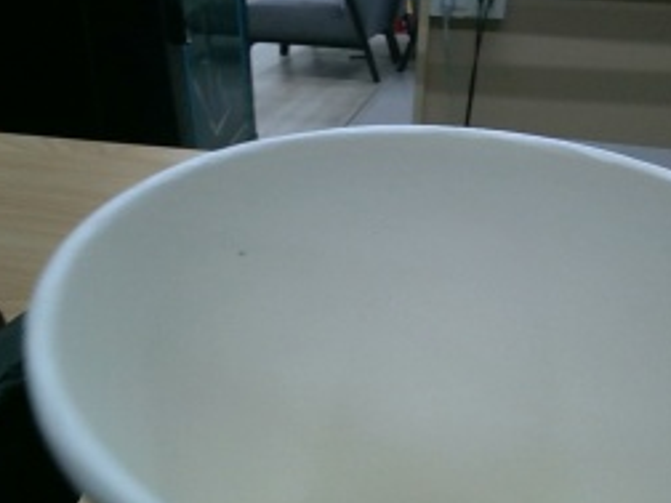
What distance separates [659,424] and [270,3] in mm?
3395

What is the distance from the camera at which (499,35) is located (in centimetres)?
137.6

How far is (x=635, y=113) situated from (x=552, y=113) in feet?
0.622

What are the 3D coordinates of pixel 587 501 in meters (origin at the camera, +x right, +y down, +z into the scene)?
(0.048, 0.047, 0.105)

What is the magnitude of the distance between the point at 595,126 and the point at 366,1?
216.6 cm

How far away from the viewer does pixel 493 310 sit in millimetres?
109

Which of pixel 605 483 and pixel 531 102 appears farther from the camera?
pixel 531 102

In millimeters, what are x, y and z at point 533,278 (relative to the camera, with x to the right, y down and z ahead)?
(36, 5, 104)

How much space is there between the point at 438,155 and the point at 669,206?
3.7 centimetres

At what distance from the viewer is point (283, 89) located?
125.22 inches

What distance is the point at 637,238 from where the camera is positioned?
3.58 inches

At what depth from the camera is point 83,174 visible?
0.377 metres

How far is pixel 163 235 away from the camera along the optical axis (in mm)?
82

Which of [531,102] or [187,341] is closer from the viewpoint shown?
[187,341]

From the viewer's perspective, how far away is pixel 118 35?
55.61 inches

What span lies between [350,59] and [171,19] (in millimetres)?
2458

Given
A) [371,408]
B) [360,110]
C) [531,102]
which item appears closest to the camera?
[371,408]

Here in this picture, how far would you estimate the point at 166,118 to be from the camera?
1520 millimetres

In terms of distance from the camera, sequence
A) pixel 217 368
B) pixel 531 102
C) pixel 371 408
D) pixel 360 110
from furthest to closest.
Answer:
pixel 360 110 > pixel 531 102 > pixel 371 408 > pixel 217 368

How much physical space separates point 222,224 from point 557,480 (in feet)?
0.265

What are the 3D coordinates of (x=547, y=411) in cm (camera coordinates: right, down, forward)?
(4.1, 3.1, 10.9)

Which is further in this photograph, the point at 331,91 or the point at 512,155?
the point at 331,91

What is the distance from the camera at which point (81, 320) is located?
67 millimetres
